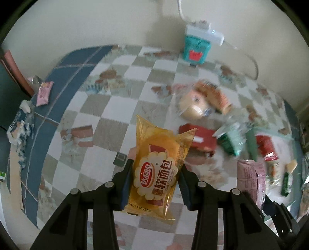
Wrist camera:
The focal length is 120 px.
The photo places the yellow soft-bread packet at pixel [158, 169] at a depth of 9.1 centimetres.
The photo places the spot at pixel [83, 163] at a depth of 19.4 centimetres.
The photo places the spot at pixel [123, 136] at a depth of 21.8 centimetres.
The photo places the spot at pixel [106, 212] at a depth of 5.1 centimetres.
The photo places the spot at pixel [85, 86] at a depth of 27.1 centimetres.
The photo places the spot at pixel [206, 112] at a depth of 21.0 centimetres.
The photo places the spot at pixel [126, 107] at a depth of 24.4 centimetres.
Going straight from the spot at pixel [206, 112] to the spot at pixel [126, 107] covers 16.2 centimetres.
